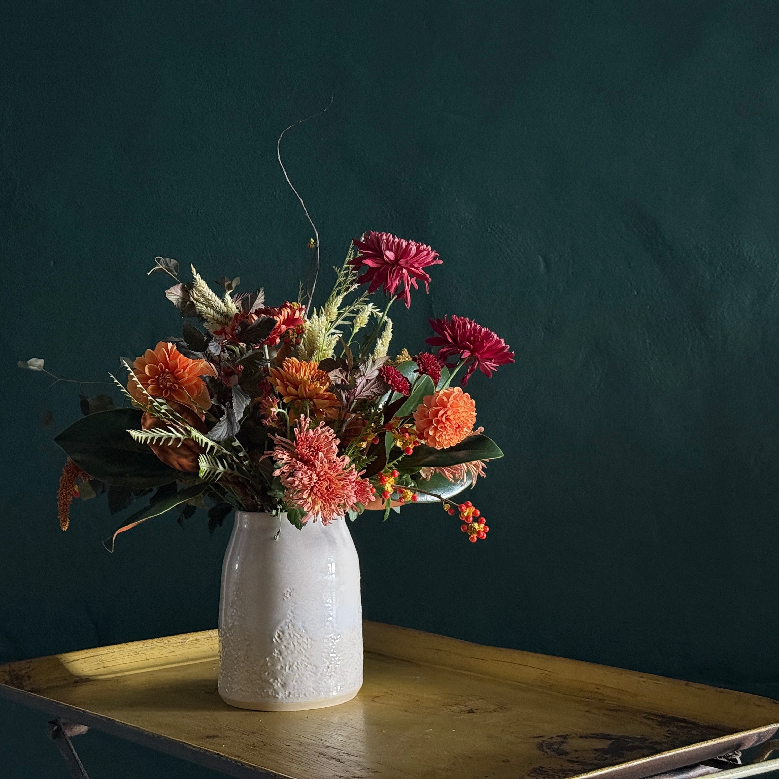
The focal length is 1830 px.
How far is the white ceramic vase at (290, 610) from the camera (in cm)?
207.5
